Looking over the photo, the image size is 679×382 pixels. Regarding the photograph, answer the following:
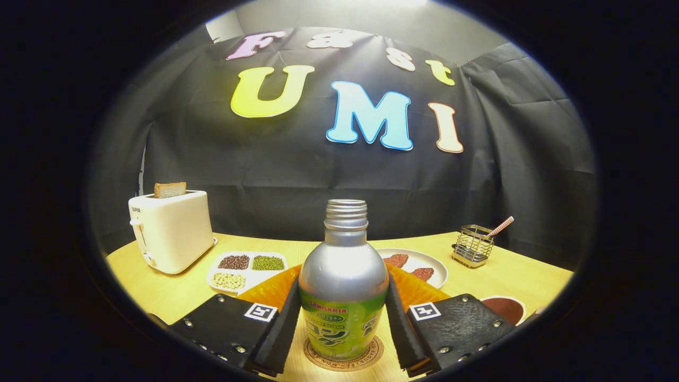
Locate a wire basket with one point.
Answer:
(473,245)

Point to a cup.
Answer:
[504,309]

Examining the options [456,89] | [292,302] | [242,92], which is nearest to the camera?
[292,302]

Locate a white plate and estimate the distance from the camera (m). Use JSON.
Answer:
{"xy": [419, 265], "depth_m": 0.338}

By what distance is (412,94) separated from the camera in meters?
0.59

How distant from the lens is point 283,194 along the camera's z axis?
509 mm

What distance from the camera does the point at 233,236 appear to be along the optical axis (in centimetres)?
43.7

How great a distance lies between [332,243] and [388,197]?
504 mm

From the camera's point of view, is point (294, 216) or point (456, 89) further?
point (456, 89)

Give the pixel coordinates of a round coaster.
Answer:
(349,365)

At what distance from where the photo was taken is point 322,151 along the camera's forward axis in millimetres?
522

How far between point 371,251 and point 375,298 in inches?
1.44

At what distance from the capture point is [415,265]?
34.1 centimetres

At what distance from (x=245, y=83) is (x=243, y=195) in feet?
1.61

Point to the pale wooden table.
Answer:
(159, 292)

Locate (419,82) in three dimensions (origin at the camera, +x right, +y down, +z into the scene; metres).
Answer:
(0.360, -0.637, 0.600)

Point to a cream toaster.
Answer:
(172,231)

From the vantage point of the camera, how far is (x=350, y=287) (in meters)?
0.09

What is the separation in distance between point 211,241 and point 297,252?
221 millimetres

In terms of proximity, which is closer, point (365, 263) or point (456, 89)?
point (365, 263)

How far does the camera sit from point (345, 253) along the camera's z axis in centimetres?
10.1

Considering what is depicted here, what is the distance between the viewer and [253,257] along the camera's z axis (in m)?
0.30

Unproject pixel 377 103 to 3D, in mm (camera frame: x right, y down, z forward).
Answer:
(123, -406, 553)
